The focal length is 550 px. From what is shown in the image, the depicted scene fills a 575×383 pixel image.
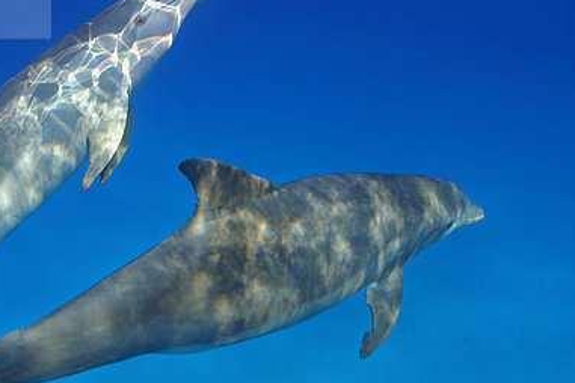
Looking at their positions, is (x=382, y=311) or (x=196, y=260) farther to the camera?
(x=382, y=311)

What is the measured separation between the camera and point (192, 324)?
4828 millimetres

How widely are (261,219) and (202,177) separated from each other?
0.73 metres

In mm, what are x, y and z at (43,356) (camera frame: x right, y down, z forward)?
(-1828, 1235, 4033)

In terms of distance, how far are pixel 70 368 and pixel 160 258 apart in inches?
45.2

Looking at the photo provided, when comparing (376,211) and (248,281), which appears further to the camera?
(376,211)

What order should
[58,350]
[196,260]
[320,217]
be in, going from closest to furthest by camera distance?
[58,350], [196,260], [320,217]

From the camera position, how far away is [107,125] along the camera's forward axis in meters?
7.64

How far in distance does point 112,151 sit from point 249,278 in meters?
3.29

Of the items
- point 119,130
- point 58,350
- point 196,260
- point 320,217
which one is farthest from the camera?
point 119,130

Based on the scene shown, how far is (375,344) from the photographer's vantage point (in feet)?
21.4

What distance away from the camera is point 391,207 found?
661 centimetres

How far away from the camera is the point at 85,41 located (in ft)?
26.8

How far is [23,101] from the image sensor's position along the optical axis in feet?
23.6

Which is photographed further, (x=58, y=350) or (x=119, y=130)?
(x=119, y=130)

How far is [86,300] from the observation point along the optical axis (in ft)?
14.2

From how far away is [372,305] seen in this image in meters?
6.79

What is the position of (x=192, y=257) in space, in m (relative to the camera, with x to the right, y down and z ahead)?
(-0.85, 0.59, 4.90)

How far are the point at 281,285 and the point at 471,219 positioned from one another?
3929mm

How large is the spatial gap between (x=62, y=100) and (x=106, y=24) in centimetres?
167

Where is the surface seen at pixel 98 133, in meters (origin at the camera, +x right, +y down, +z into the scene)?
(-2.57, -0.79, 7.58)

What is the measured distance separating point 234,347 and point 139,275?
4371 millimetres

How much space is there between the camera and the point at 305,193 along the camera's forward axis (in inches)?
234
